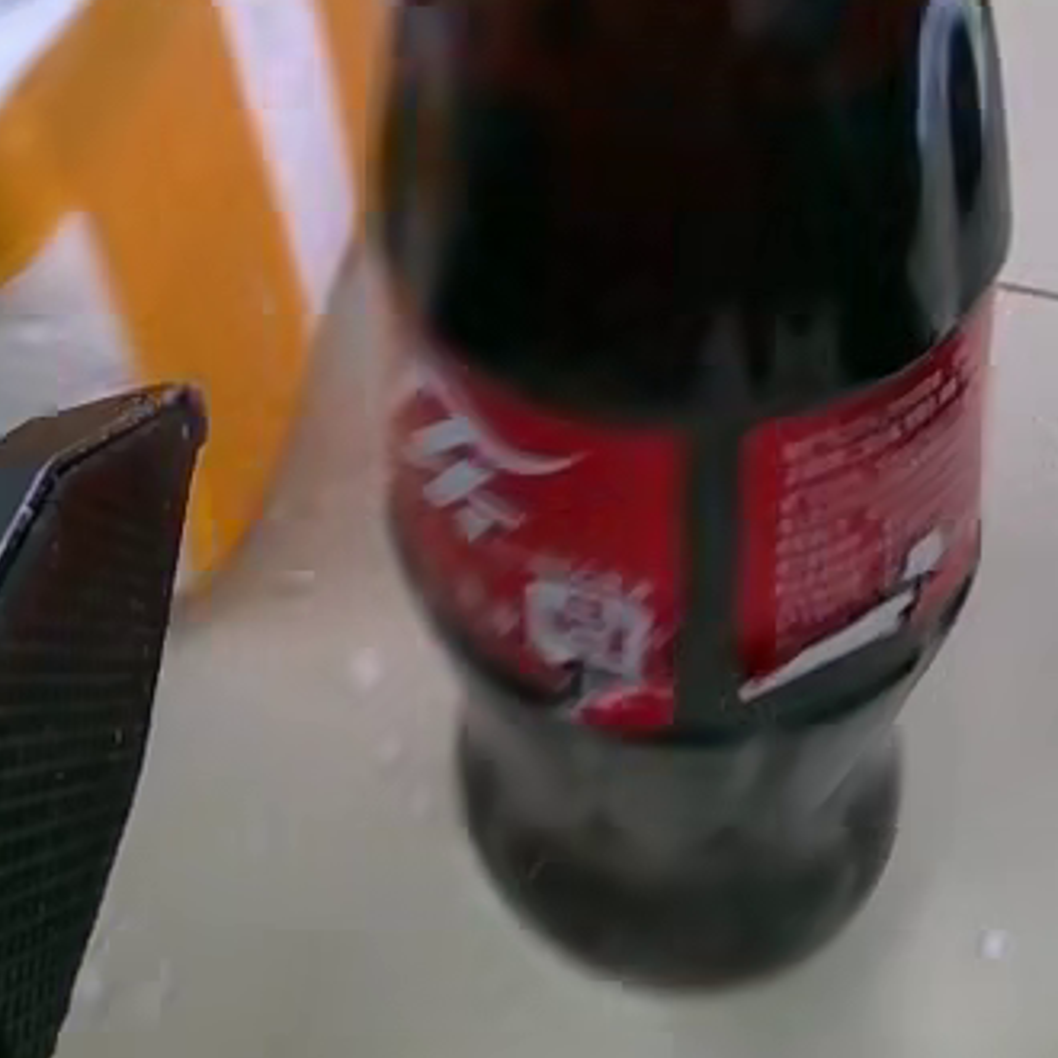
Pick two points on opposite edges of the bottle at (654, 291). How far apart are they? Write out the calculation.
Actual span ~ 4.7 cm
Edge pixels: (389, 291), (989, 291)
Span in the image = 989 - 389 = 600 px
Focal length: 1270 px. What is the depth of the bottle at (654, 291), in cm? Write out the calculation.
Depth = focal length * actual span / span in the image = 1270 * 4.7 / 600 = 9.9 cm
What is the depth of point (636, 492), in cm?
9.8
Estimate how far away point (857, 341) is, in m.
0.092
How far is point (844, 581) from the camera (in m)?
0.104
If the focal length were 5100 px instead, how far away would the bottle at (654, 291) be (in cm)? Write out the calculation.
Depth = focal length * actual span / span in the image = 5100 * 4.7 / 600 = 40.0 cm
